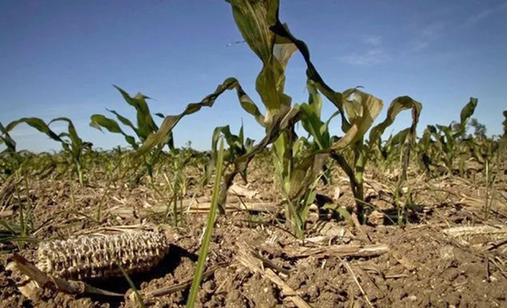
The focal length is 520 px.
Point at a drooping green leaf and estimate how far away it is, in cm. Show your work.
Location: (196, 108)
Edge pixels: (135, 154), (246, 94)
Apparent span = sqrt((246 - 135)^2 + (154 - 94)^2) = 126 px
True span: about 17.9 cm
Depth = focal length * true span / apparent span = 520 * 17.9 / 126 = 73.9 cm
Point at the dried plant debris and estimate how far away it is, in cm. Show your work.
Location: (102, 254)
Edge pixels: (36, 261), (168, 248)
Apparent span = sqrt((168 - 36)^2 + (261 - 248)^2) = 133 px
True span: about 15.1 cm
Depth = focal length * true span / apparent span = 520 * 15.1 / 133 = 59.0 cm
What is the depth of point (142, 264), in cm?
60.7
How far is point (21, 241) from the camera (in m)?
0.66
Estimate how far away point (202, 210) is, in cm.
87.1
